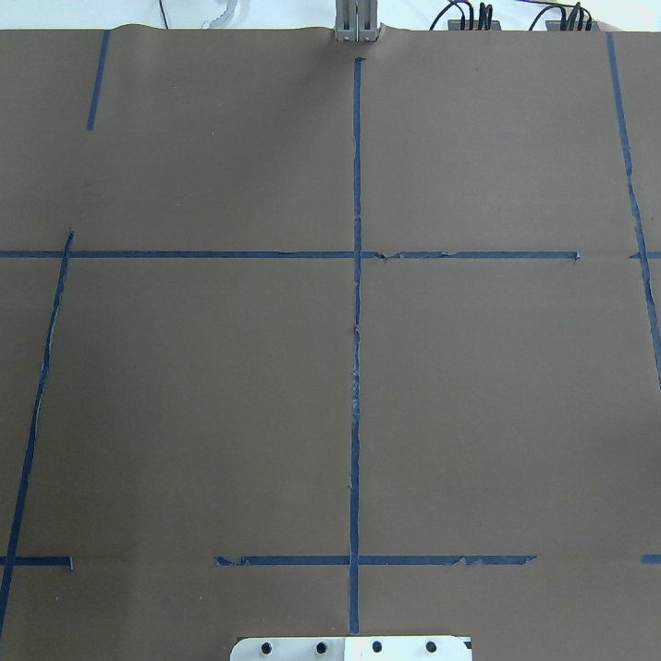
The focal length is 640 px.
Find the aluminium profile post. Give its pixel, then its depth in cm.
(355, 21), 99.2 cm
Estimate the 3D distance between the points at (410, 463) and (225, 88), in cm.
63.9
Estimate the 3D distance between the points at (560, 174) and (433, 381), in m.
0.374
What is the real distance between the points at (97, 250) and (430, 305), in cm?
47.0
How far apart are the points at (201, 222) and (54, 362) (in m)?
0.272
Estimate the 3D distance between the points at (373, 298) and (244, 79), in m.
0.425
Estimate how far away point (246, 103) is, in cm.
98.7
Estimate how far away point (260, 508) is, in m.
0.776
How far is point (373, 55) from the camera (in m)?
1.022
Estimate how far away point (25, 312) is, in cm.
86.1
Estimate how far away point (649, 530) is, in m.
0.769
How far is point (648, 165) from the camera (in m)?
0.950
